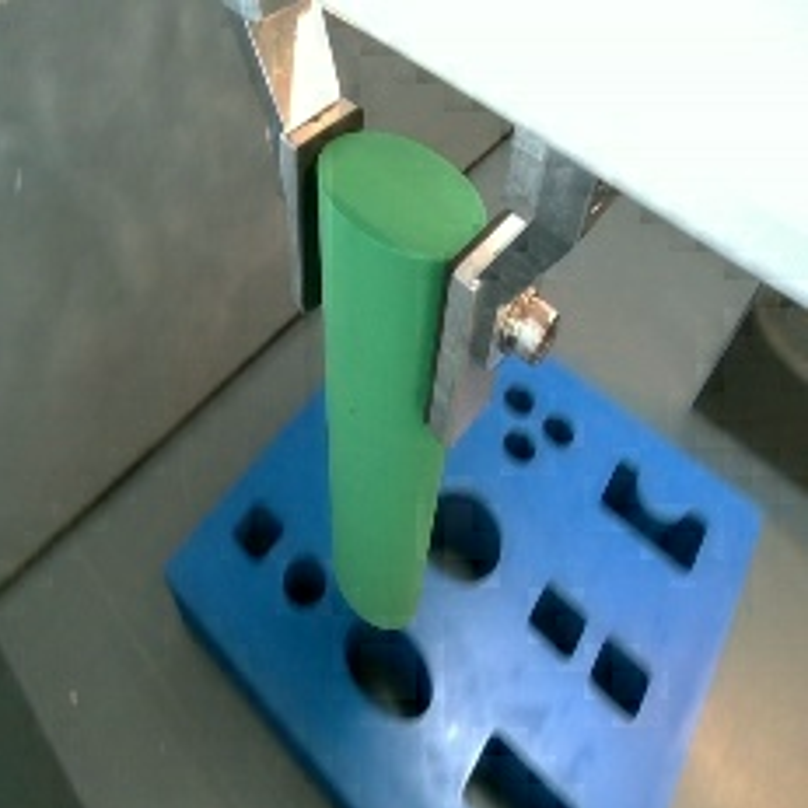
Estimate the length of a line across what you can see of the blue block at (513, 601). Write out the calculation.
Physical span ≈ 23.0 cm
Edge pixels: (335, 800), (658, 441)
Span in the image = √((658 - 335)² + (800 - 441)²) = 483 px
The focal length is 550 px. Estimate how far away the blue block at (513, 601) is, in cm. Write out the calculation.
Distance = focal length · physical span / span in the image = 550 · 23.0 / 483 = 26.2 cm
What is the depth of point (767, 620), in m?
0.318
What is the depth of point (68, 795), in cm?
26.4
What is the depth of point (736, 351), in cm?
35.3
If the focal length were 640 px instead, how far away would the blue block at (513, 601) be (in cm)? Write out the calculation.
Distance = focal length · physical span / span in the image = 640 · 23.0 / 483 = 30.5 cm
